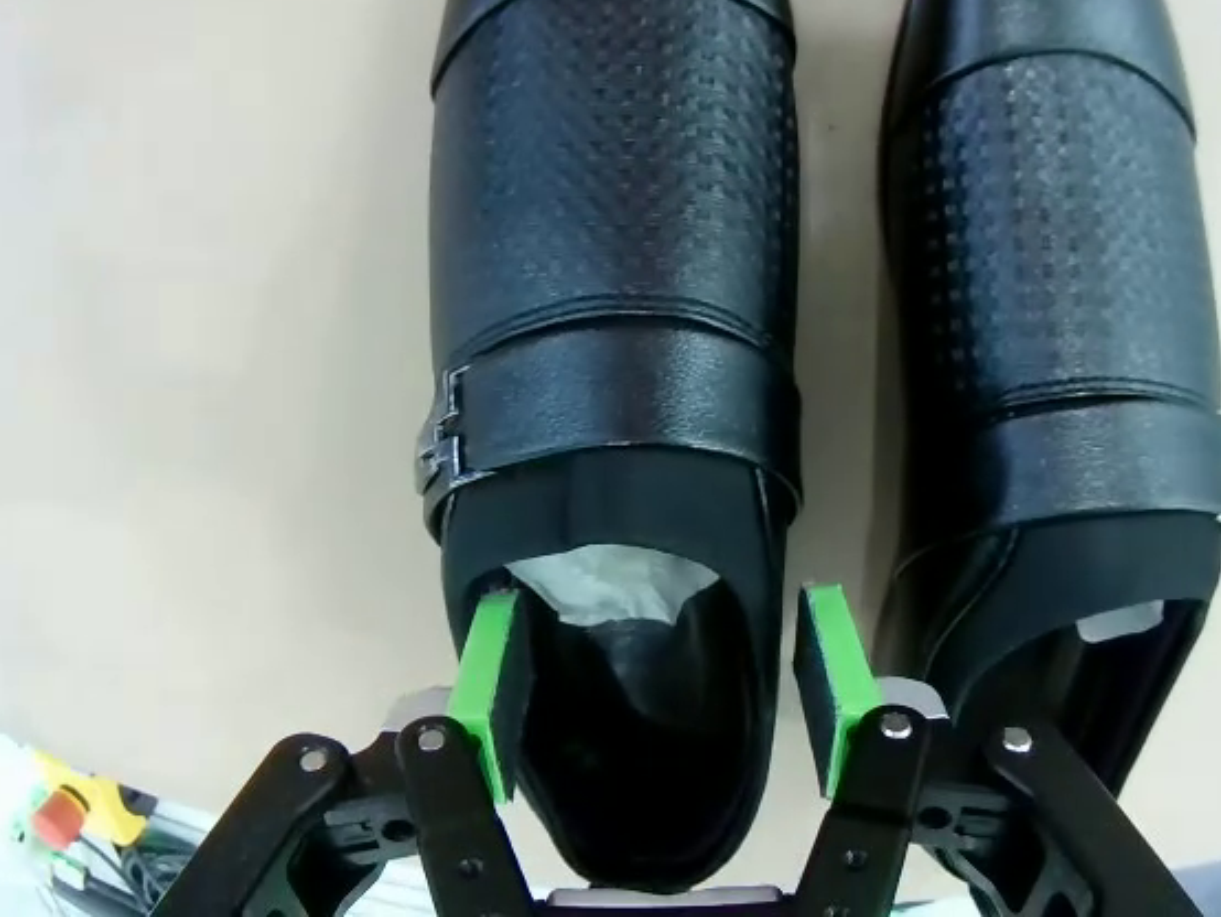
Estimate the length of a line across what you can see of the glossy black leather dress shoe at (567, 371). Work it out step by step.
Real span: about 6.9 cm
Endpoints: (436, 369), (791, 376)
Span in the image = sqrt((791 - 436)^2 + (376 - 369)^2) = 355 px
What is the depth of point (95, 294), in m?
0.22
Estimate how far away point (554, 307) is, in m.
0.14
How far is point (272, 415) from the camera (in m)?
0.23
